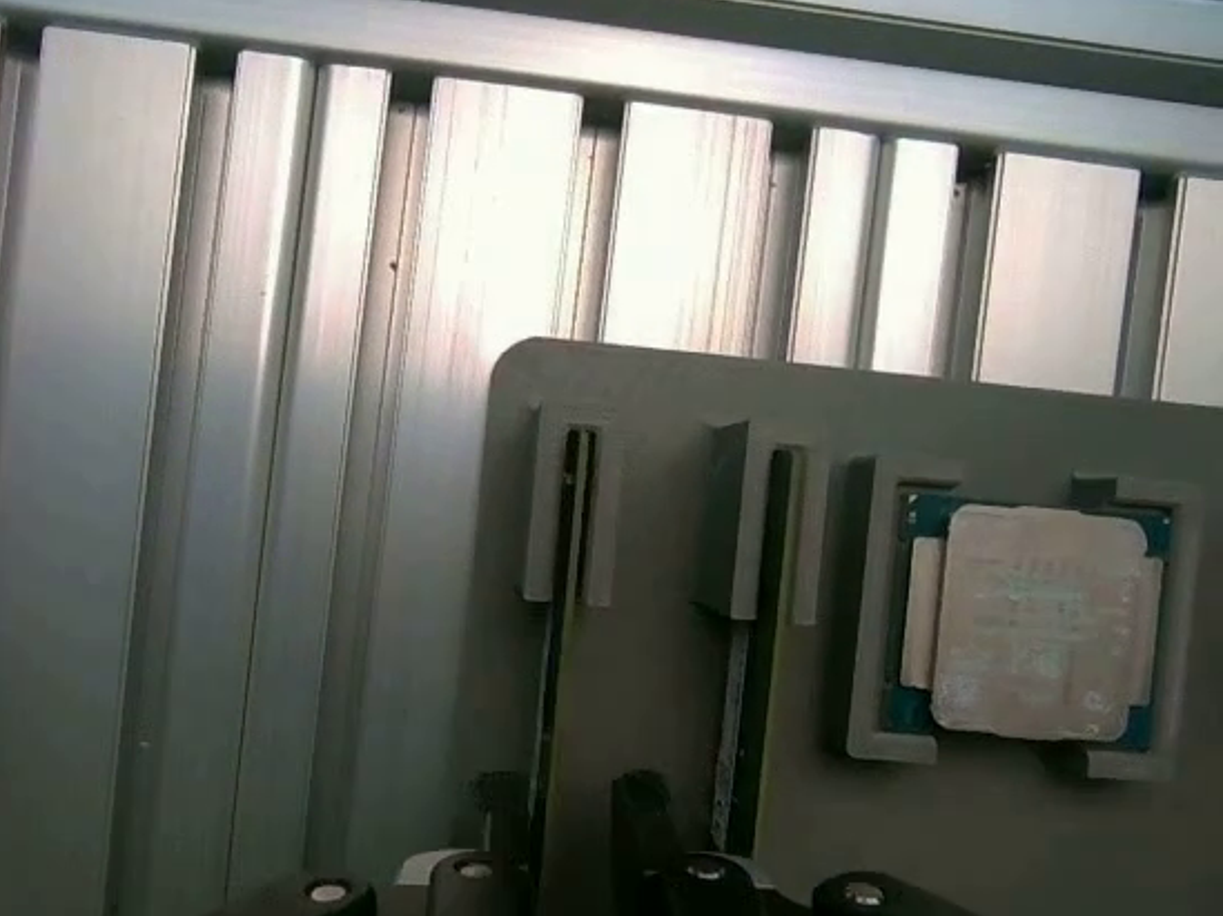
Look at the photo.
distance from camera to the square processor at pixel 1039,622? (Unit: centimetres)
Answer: About 16.3 centimetres from the camera.
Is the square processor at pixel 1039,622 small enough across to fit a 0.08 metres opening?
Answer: Yep.
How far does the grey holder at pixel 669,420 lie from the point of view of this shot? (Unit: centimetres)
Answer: 17.6 centimetres or so.
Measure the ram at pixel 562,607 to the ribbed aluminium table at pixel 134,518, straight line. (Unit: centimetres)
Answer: About 9.1 centimetres apart.
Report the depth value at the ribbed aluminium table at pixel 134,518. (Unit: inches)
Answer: 7.1 inches.
